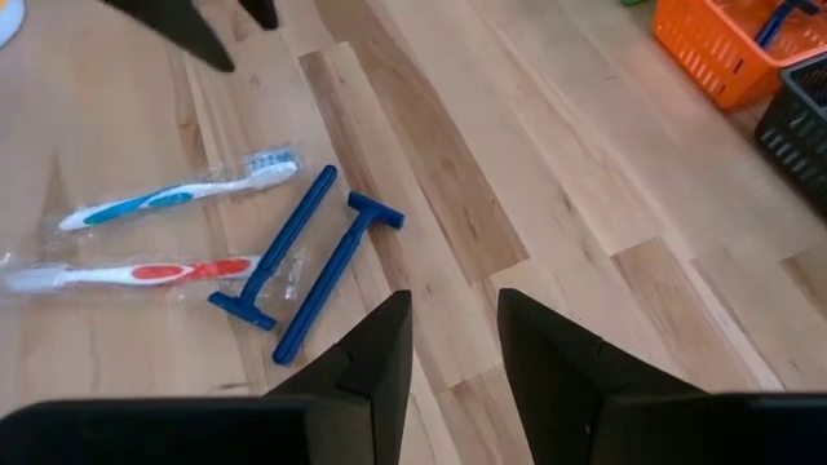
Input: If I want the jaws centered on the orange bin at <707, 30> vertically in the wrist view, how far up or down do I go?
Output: up 0.085 meters
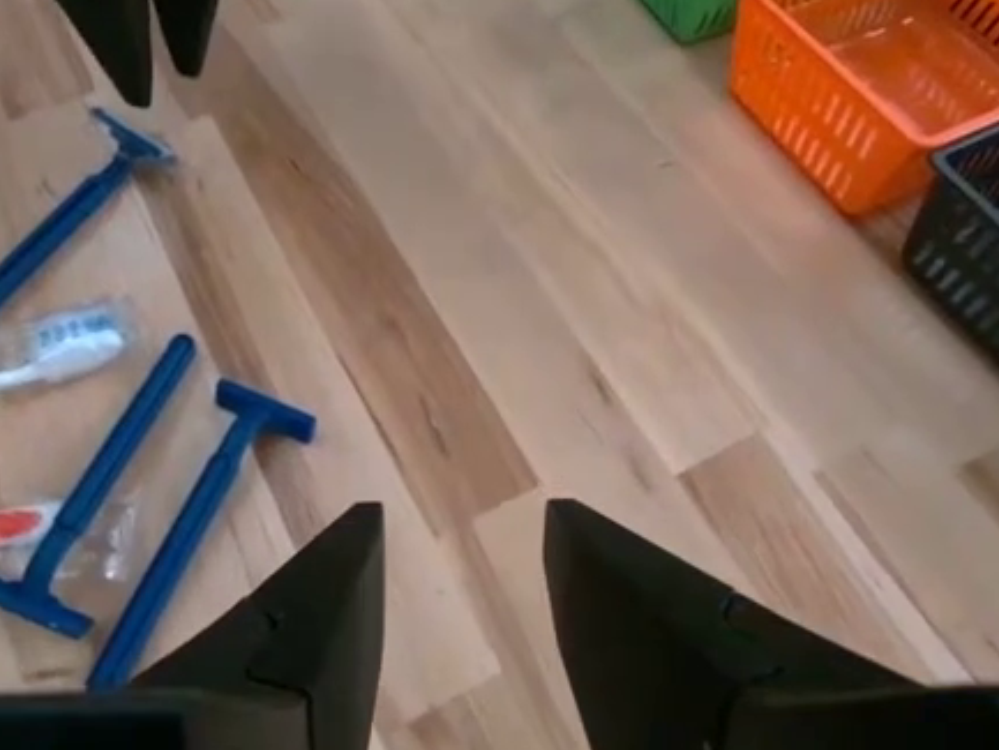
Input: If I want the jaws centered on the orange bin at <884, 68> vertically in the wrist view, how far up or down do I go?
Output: up 0.080 meters
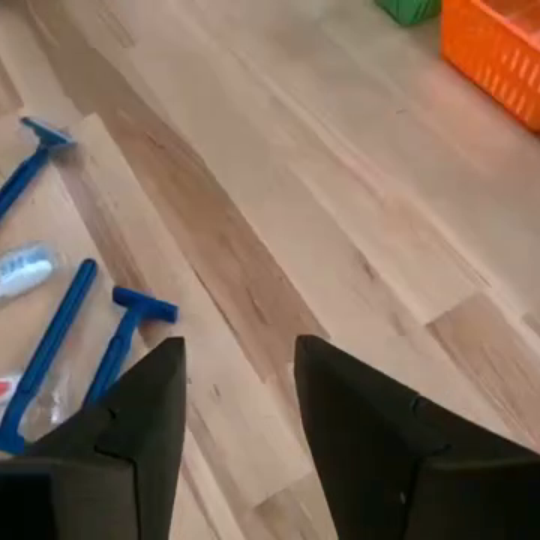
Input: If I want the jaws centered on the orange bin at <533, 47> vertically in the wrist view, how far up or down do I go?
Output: up 0.077 meters
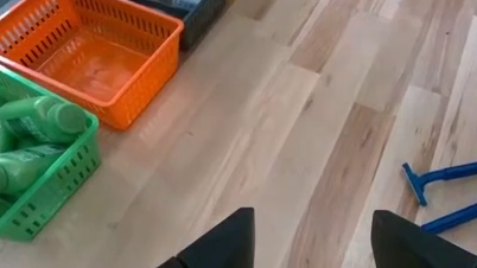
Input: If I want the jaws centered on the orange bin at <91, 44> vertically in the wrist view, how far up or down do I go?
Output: up 0.038 meters
